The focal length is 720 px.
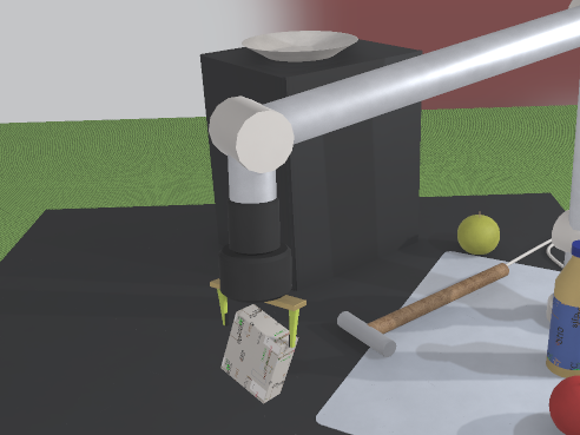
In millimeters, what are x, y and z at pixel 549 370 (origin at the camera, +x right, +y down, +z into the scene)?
(371, 219, 1002)

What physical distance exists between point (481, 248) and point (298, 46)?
0.50 metres

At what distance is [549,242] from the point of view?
1.37 metres

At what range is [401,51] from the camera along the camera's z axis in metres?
1.26

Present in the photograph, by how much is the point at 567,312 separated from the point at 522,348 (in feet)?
0.43

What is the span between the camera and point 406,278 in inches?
50.13

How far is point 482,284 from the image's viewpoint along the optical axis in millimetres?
1211

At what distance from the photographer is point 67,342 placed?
3.762 feet

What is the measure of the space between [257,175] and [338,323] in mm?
444

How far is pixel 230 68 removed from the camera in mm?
1224

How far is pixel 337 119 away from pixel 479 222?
622 mm

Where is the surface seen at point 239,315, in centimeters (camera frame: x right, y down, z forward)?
(-5.6, 11.1, 81.6)

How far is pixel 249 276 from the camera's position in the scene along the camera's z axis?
764mm

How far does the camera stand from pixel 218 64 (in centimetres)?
125.2

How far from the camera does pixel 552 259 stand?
1302 mm

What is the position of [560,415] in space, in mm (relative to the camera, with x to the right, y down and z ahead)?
(329, 241, 851)

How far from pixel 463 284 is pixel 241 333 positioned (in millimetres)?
510
